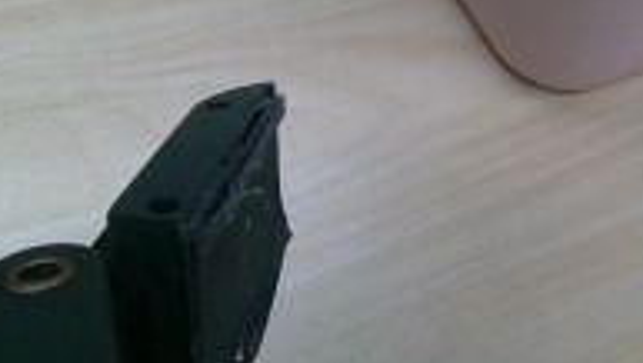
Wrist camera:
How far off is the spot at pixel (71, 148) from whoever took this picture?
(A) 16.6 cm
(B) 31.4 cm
(A) 16.6 cm
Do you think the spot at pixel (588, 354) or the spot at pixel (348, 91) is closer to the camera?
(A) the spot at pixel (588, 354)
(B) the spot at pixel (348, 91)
(A) the spot at pixel (588, 354)
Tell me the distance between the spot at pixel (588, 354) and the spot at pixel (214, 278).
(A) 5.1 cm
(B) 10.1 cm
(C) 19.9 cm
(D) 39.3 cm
(B) 10.1 cm
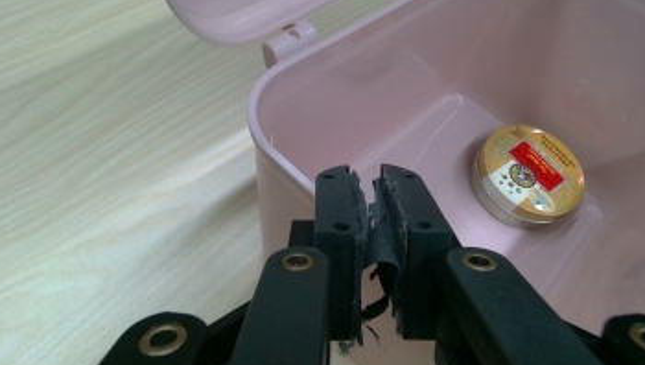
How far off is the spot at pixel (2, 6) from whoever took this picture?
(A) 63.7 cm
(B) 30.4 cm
(B) 30.4 cm
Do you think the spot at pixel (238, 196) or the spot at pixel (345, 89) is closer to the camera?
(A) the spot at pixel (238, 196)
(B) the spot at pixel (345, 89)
(B) the spot at pixel (345, 89)
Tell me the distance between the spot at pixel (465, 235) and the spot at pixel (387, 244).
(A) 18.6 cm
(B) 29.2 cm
(A) 18.6 cm
